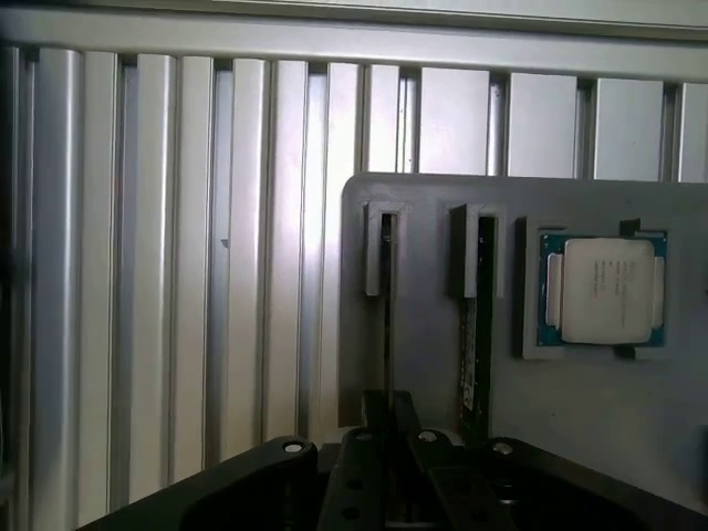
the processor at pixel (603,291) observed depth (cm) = 17
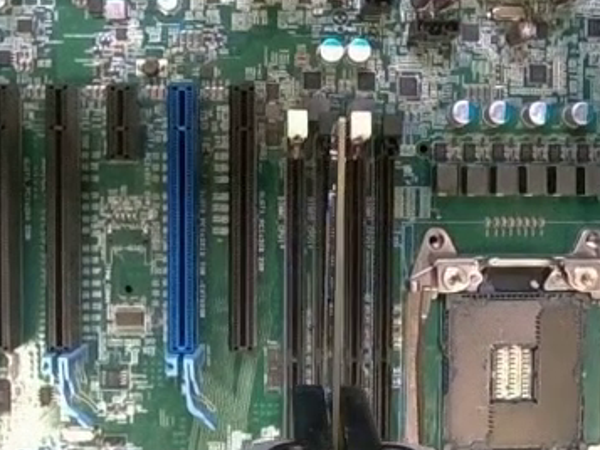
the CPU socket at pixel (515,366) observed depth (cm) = 24
